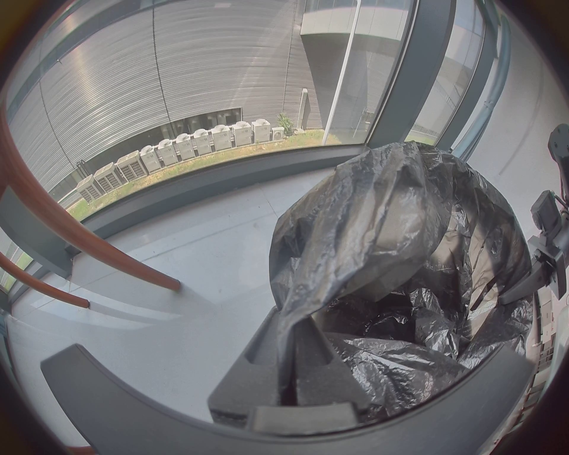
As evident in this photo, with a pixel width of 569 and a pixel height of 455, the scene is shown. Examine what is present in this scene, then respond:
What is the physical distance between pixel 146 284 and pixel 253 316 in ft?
0.923

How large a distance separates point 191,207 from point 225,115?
293 mm

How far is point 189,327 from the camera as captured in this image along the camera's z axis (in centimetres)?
26.1

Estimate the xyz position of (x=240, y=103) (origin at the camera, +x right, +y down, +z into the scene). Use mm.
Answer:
(-126, -354, 356)

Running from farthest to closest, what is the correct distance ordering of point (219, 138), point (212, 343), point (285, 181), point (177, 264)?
point (285, 181)
point (219, 138)
point (177, 264)
point (212, 343)

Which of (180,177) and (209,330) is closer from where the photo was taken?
(209,330)

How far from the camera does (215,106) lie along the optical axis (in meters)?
0.332

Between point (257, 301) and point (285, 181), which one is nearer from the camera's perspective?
point (257, 301)

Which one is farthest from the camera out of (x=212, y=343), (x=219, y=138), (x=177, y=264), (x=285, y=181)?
(x=285, y=181)

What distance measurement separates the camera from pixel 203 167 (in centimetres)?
45.7

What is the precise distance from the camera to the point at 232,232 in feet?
1.319

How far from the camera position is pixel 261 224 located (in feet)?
1.396

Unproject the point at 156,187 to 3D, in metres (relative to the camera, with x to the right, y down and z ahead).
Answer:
(-0.411, -0.131, 0.398)

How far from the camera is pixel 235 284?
329 millimetres

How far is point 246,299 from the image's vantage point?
314 mm

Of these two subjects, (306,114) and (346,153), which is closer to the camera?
(306,114)

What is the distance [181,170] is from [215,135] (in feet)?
0.514

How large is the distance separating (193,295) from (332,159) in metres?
0.664

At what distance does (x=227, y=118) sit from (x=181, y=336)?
0.568 metres

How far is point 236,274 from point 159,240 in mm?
250

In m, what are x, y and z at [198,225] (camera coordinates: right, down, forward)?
(-0.242, -0.007, 0.399)

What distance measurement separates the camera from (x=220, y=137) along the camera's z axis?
1.340 ft

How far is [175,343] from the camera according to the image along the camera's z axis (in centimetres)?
23.6
